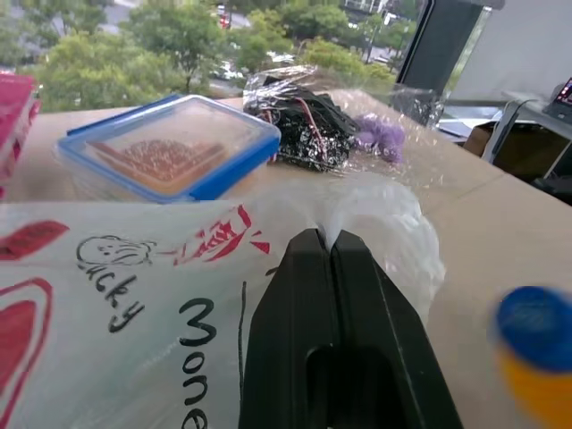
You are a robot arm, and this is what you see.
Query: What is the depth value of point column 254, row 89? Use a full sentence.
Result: In camera coordinates, point column 254, row 89 has a depth of 54.5 centimeters.
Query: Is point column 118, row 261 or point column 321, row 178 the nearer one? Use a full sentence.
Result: From the camera's viewpoint, the closer of point column 118, row 261 and point column 321, row 178 is point column 118, row 261.
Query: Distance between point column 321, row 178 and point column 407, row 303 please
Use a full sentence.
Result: Going straight from point column 321, row 178 to point column 407, row 303 covers 38.7 centimeters.
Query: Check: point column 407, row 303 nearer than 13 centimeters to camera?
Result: Yes.
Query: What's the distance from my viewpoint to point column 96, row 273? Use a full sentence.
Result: Looking through the camera, point column 96, row 273 is about 13.0 centimeters away.
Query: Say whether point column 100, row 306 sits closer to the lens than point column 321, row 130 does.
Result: Yes.
